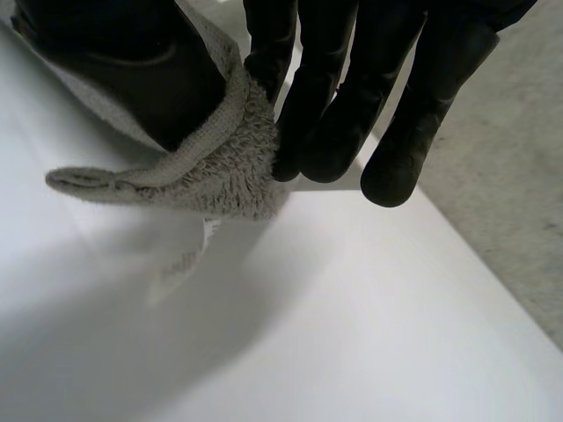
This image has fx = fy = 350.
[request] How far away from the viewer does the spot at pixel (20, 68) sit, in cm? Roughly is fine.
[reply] 21 cm or so.
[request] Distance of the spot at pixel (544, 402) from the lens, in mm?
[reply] The spot at pixel (544, 402) sits about 370 mm away.
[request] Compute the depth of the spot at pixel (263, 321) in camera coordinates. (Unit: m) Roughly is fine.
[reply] It's 0.20 m away.
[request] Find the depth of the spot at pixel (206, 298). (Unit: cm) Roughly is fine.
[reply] I'd say 19 cm.
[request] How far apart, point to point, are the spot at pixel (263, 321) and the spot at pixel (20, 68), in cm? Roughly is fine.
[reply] That's roughly 21 cm.
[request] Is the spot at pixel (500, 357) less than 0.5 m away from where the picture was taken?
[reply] Yes
